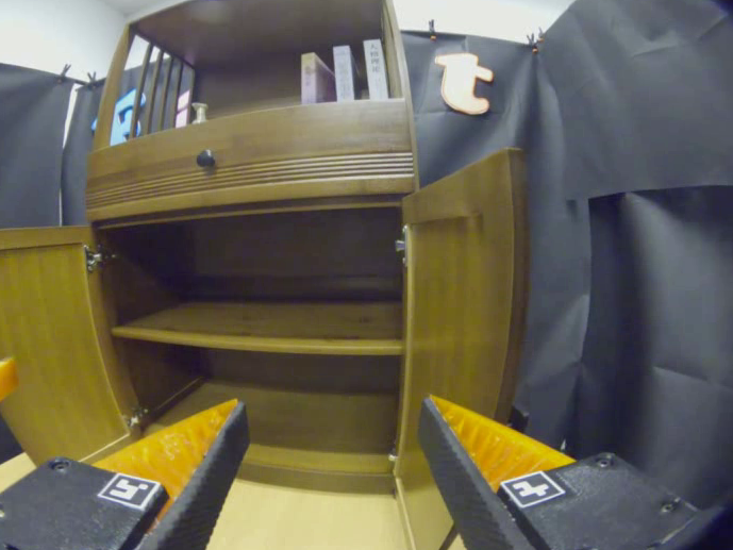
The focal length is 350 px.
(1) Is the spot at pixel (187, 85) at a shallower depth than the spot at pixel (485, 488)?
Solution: nope
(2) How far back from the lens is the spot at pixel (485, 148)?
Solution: roughly 96.7 centimeters
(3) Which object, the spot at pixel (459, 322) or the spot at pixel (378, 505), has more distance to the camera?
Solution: the spot at pixel (378, 505)
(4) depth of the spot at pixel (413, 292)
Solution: roughly 40.8 centimeters
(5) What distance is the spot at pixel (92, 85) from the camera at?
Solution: roughly 85.9 centimeters
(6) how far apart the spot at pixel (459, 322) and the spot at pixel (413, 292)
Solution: roughly 15.6 centimeters
